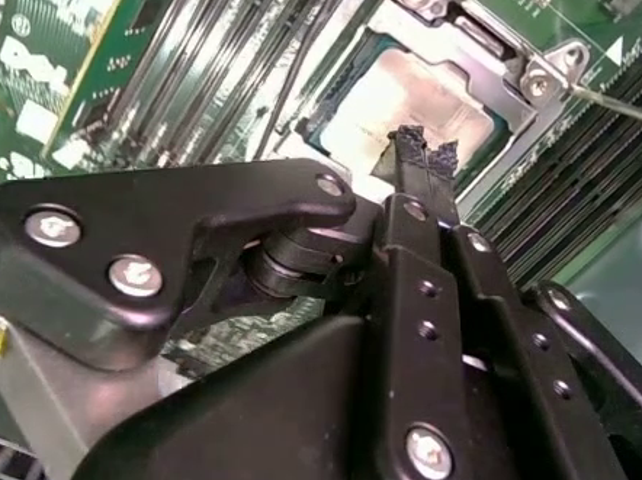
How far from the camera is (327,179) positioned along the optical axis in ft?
0.379

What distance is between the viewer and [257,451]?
6.3cm

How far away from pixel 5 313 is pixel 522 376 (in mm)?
69

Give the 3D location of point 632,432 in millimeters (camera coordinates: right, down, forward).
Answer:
(53, 33, 96)

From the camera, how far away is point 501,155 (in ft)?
0.591

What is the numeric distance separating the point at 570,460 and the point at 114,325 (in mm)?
57

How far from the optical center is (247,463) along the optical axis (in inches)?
2.42

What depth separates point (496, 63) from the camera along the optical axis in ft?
0.532

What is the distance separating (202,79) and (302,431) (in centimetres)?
13.2

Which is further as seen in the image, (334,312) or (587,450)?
(334,312)

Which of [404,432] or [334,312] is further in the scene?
[334,312]

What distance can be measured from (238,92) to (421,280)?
106 millimetres

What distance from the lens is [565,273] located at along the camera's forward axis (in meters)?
0.209

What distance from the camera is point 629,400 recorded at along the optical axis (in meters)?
0.097

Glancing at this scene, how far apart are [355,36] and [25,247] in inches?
4.73

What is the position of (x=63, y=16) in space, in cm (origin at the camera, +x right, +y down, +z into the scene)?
(-7.5, -6.5, 16.9)

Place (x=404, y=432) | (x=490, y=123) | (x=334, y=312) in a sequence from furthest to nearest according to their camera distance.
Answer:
(x=490, y=123)
(x=334, y=312)
(x=404, y=432)

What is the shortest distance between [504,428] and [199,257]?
5.2 centimetres

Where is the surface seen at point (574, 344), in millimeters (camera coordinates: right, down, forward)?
(48, 20, 106)

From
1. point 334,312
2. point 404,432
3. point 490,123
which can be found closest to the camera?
point 404,432

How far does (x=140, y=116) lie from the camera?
0.182m

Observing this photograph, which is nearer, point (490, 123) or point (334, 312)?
point (334, 312)

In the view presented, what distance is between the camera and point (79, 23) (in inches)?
6.70
